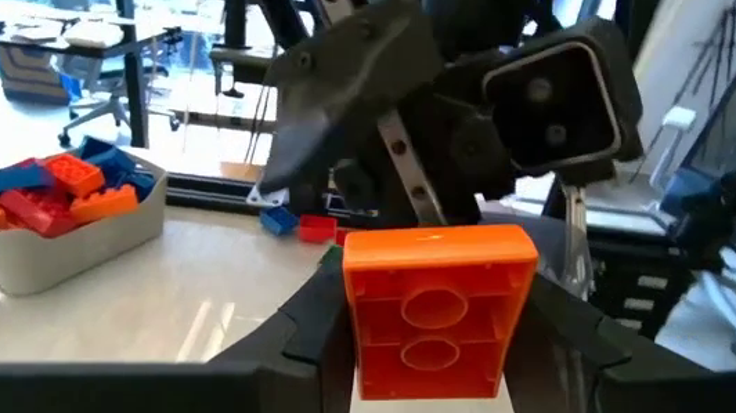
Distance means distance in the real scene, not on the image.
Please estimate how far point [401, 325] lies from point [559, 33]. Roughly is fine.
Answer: 13 cm.
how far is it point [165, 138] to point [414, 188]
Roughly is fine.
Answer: 279 cm.
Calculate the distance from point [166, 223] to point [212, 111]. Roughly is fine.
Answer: 247 cm.
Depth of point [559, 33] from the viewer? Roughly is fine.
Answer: 16 cm.
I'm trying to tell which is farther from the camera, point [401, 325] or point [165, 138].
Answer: Point [165, 138].
